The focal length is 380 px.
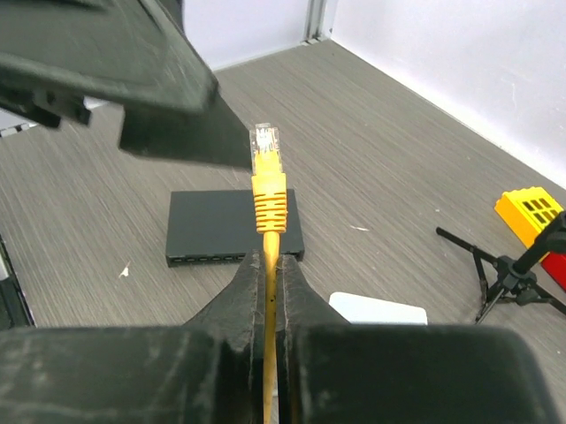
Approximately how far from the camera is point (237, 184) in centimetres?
53.6

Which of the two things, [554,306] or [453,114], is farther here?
[453,114]

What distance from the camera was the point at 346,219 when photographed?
51.3 cm

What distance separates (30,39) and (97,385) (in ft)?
0.332

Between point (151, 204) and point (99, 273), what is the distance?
113 millimetres

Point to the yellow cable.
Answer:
[270, 246]

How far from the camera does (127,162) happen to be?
1.791ft

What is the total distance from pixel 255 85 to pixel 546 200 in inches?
19.79

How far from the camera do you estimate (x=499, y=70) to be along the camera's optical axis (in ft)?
2.050

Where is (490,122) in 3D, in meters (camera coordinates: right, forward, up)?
(0.362, 0.667, 0.156)

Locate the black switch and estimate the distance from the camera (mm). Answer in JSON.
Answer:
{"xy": [233, 228], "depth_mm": 455}

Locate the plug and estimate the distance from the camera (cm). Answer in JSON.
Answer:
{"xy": [266, 150], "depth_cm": 14.9}

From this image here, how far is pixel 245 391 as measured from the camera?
55 millimetres

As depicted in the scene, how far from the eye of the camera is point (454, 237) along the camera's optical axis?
0.483 metres

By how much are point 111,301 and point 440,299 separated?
0.369 m

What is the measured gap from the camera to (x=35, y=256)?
43.4cm

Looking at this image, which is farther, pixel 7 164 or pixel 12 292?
pixel 7 164

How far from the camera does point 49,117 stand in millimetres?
164

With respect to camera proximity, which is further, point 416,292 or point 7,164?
point 7,164

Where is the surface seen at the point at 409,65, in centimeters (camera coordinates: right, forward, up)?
(24.8, 74.9, 28.6)
